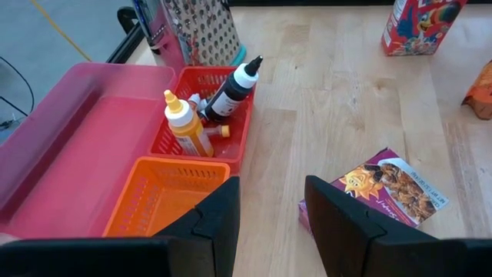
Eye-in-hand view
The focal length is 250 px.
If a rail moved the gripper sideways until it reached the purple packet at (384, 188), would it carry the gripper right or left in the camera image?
Right
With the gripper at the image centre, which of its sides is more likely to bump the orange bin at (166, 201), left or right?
Left
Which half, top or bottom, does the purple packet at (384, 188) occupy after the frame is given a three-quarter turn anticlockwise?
Bottom
